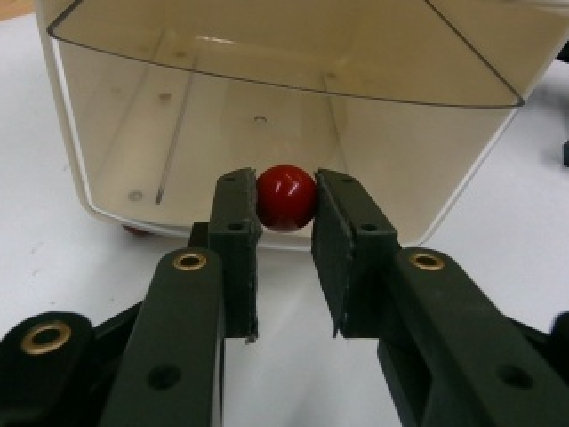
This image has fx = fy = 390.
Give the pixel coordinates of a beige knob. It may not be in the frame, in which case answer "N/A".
N/A
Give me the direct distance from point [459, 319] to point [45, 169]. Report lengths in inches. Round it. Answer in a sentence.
The segment joining point [459, 319] and point [45, 169] has a length of 7 in.
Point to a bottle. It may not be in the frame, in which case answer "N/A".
N/A
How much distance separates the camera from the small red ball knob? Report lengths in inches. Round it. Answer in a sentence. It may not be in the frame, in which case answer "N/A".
In this image, the depth of the small red ball knob is roughly 4 in.
